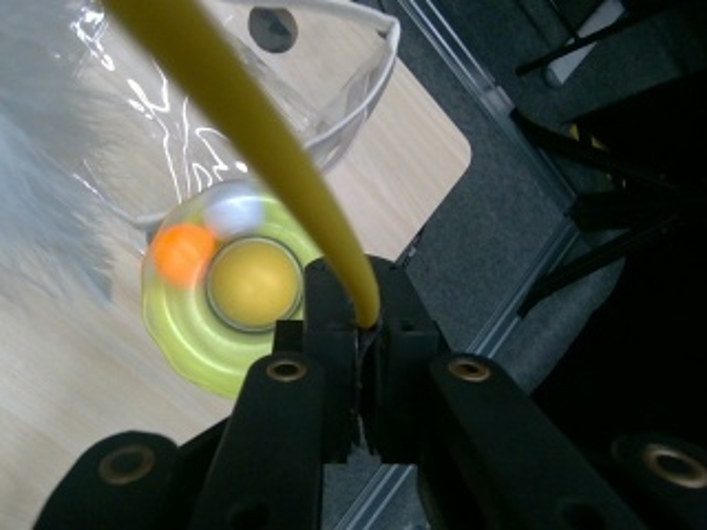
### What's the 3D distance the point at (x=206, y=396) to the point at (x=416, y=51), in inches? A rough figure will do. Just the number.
45

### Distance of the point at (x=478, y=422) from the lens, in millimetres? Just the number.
62

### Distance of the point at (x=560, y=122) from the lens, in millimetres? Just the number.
1490

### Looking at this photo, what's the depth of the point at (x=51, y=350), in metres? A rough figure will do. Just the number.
0.38

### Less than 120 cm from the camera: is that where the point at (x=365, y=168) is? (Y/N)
Y.

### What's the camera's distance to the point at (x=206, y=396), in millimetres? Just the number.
432

